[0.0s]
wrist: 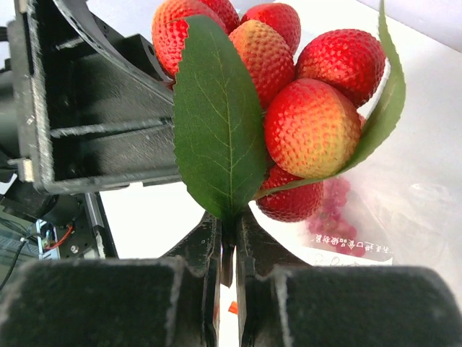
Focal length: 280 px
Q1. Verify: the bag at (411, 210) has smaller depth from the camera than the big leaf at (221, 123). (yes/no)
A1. No

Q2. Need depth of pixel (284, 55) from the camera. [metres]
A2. 0.122 meters

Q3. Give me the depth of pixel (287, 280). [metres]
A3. 0.037 meters

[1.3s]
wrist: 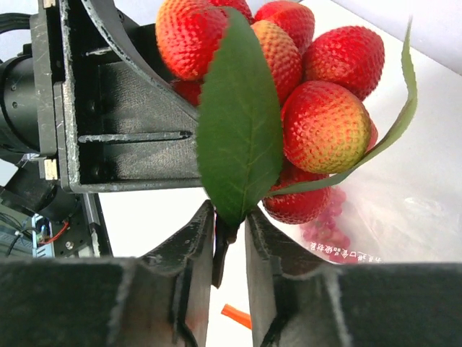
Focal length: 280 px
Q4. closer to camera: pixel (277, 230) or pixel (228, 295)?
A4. Pixel (277, 230)

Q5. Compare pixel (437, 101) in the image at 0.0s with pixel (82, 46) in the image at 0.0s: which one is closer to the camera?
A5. Pixel (82, 46) in the image at 0.0s

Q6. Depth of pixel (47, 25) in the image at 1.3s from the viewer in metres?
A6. 0.130 meters

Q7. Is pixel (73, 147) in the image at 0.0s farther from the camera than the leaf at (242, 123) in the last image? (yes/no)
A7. Yes

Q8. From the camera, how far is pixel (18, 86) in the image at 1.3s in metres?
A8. 0.150 meters

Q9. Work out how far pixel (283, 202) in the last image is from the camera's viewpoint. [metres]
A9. 0.147 meters

